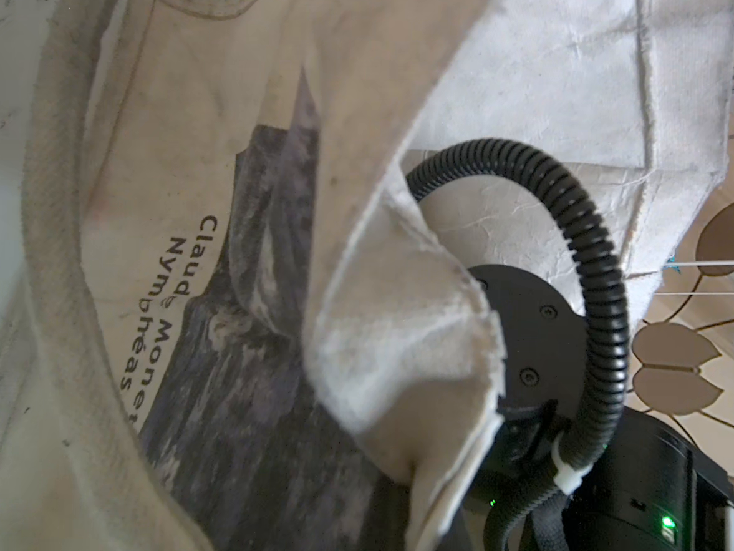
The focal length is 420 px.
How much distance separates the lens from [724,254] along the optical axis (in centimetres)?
62.3

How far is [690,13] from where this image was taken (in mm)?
155

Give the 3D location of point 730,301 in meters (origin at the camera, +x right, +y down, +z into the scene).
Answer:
(0.583, 0.040, 0.622)

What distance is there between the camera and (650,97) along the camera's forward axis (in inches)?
7.17

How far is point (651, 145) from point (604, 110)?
1.41 inches

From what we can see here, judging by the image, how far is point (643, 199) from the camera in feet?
0.711

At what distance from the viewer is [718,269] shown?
2.091ft

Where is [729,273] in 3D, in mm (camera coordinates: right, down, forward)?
(585, -3, 624)

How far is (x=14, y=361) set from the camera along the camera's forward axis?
233mm

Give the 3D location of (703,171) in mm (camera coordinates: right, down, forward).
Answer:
(183, -53, 211)

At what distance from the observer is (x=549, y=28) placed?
0.158 m

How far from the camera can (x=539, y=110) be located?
187 mm

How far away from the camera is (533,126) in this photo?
19.1 centimetres
